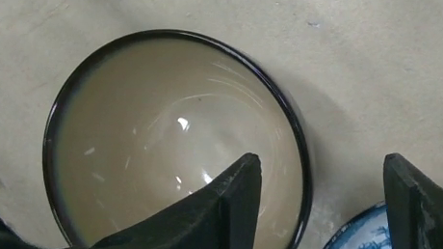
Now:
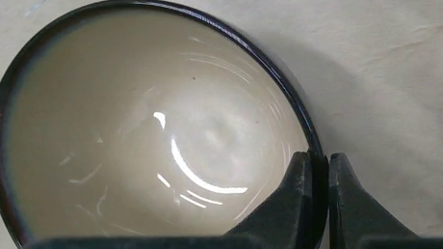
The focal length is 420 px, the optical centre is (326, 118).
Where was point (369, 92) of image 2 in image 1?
out of view
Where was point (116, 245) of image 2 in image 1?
on the gripper
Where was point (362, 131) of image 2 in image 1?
out of view
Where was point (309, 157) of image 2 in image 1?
on the gripper
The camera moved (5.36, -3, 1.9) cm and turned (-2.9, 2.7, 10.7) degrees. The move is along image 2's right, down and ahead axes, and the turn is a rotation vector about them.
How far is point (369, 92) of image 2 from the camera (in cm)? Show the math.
Match in image 1: out of view, so can't triangulate
Estimated depth ≈ 19.7 cm
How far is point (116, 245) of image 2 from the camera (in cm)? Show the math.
Match in image 1: it moves with the camera, so can't triangulate
Estimated depth ≈ 3.4 cm
